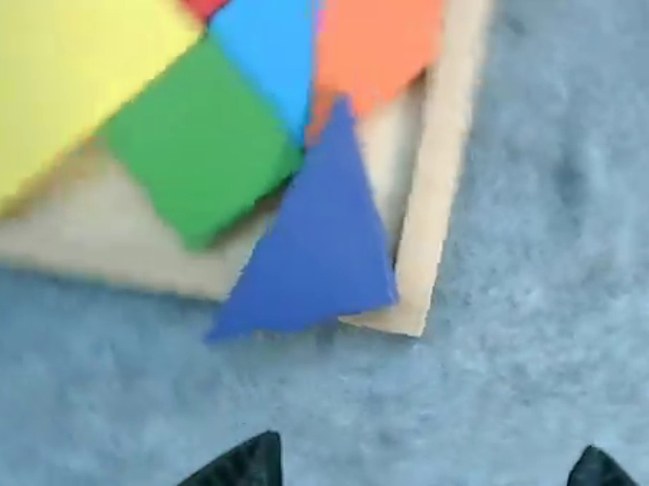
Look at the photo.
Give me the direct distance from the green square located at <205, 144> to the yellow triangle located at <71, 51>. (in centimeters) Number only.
3.6
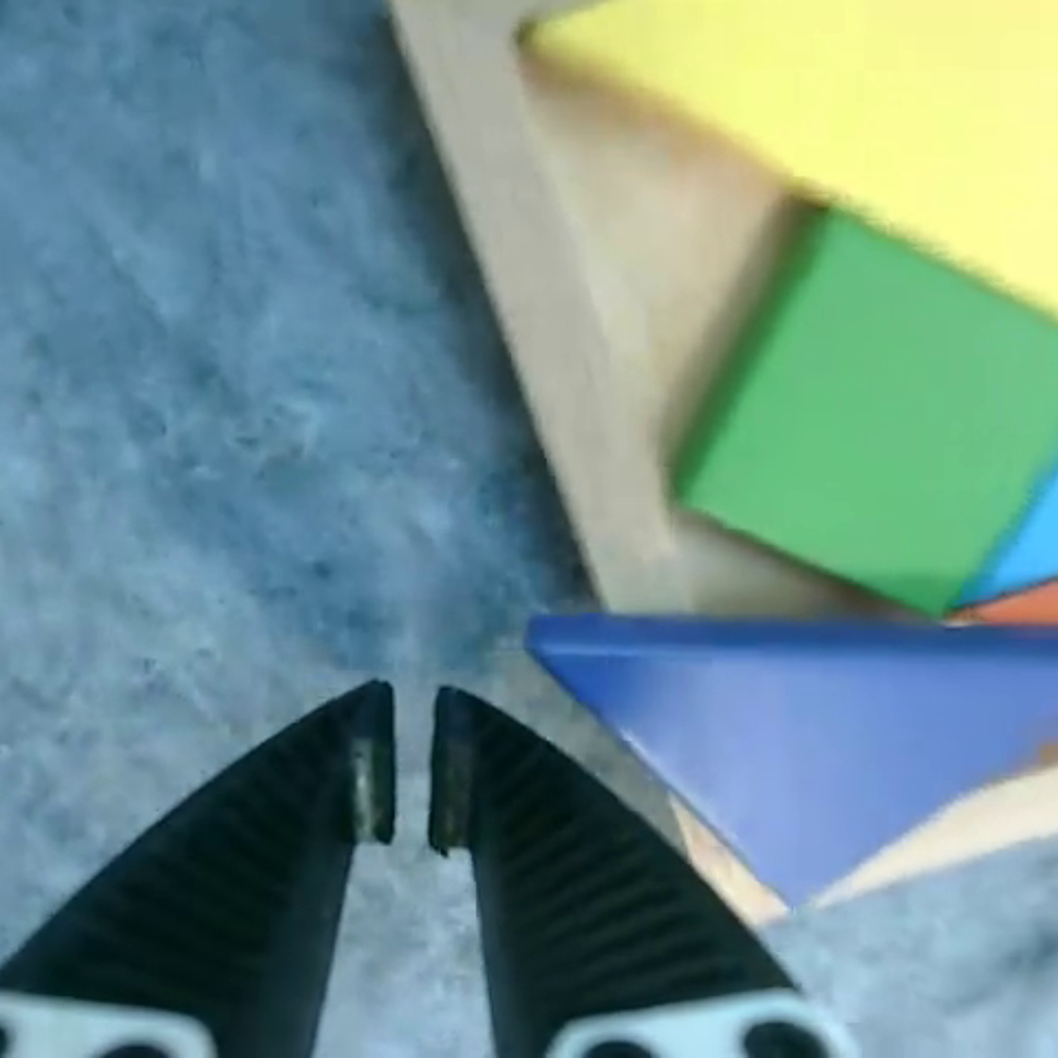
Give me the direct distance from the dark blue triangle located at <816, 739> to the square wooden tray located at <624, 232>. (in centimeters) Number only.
5.9
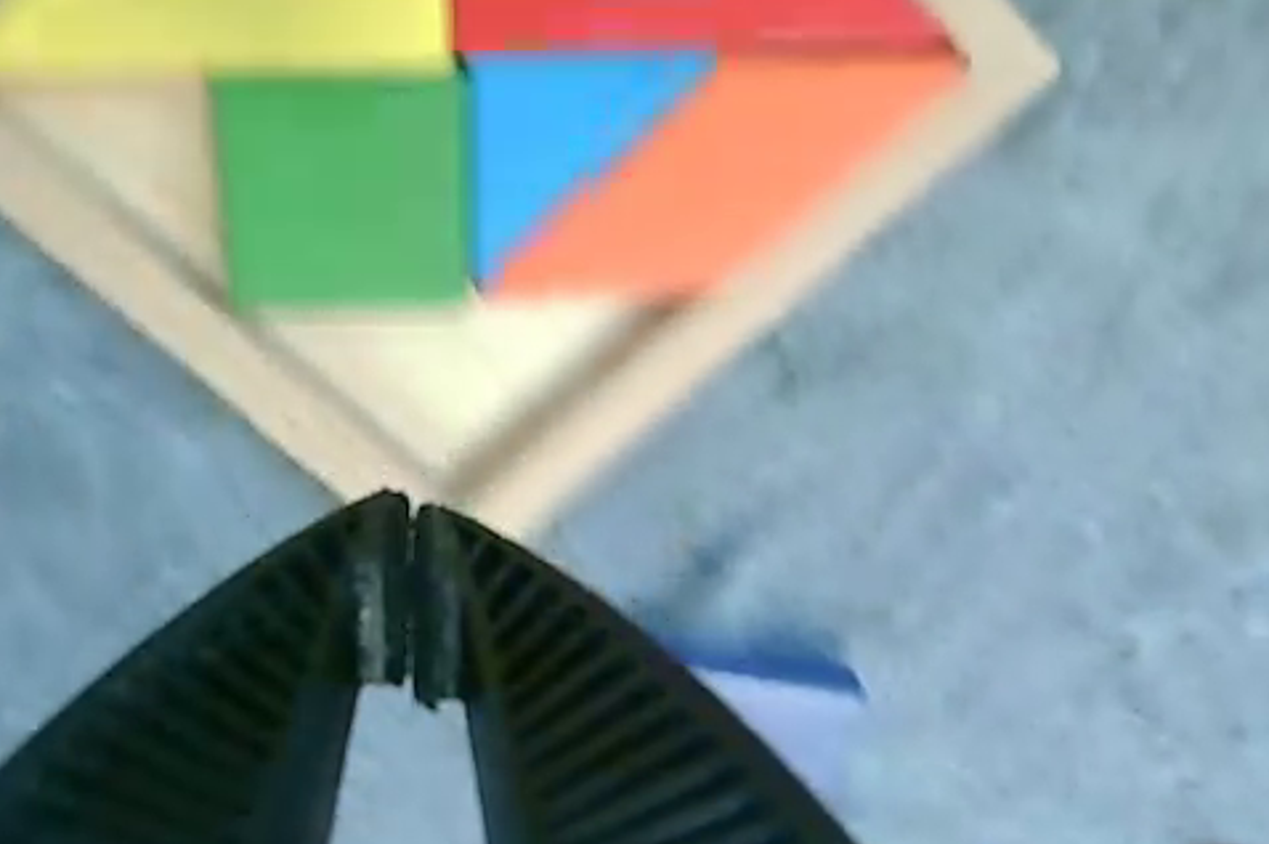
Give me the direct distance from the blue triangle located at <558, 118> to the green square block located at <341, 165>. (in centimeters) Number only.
3.2
